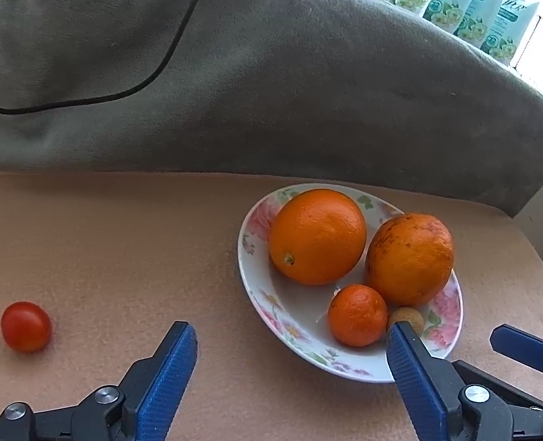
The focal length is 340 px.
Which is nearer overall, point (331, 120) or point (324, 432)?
point (324, 432)

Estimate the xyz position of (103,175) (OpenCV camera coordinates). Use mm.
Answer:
(-146, -40, 268)

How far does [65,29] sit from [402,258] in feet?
0.91

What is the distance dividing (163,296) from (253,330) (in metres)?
0.06

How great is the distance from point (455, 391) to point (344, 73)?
228 millimetres

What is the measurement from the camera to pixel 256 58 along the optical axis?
0.702 feet

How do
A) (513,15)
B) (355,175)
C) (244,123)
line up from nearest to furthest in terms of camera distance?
(244,123) → (355,175) → (513,15)

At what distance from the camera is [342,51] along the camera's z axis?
22.4 centimetres

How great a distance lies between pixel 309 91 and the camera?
0.24m

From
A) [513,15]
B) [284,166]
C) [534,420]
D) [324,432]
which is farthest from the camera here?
[513,15]

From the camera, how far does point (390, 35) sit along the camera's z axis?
0.731 feet

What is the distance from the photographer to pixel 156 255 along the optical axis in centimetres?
23.2

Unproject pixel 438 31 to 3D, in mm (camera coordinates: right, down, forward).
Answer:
(140, -165, 234)

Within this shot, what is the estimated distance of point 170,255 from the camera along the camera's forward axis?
0.772 feet

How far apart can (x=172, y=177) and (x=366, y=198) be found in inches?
6.77

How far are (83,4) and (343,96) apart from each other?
8.08 inches

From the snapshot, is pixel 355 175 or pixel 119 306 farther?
pixel 355 175

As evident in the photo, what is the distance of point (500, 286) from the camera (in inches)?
11.89

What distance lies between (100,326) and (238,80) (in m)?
0.18

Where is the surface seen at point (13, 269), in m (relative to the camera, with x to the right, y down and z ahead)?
(-0.184, 0.031, 0.188)

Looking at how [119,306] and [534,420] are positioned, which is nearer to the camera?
[534,420]

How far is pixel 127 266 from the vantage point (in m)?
0.22

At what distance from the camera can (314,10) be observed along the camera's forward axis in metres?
0.20
